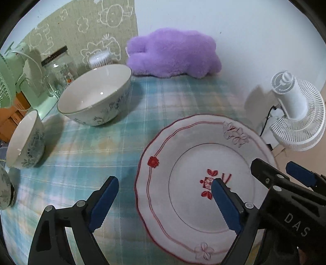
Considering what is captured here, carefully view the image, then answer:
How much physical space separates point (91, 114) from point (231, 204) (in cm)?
16.7

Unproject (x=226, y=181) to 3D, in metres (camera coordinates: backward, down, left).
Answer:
(-0.132, 0.058, -0.076)

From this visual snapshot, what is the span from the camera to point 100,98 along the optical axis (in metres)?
0.204

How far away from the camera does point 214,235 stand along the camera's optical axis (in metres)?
0.093

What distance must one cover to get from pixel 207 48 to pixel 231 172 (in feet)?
0.845

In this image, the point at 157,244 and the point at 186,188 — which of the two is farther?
the point at 186,188

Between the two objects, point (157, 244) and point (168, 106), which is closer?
point (157, 244)

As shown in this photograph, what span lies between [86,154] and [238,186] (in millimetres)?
216

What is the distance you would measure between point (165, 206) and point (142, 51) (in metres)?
0.301

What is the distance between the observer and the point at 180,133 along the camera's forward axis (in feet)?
0.485

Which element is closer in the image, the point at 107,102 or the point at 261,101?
the point at 107,102

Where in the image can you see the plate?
(204, 184)

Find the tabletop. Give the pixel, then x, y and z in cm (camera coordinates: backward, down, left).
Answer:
[97, 147], at (-17.2, 2.1, 9.9)

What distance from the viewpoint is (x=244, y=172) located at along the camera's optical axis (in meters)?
0.134

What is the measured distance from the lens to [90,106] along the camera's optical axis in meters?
0.125

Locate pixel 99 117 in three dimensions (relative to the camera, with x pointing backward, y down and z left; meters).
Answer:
(-0.149, -0.021, 0.082)

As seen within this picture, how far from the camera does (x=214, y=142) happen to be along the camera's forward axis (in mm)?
157

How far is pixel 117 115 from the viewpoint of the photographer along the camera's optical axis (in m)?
0.208

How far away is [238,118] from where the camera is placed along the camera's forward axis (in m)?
0.197
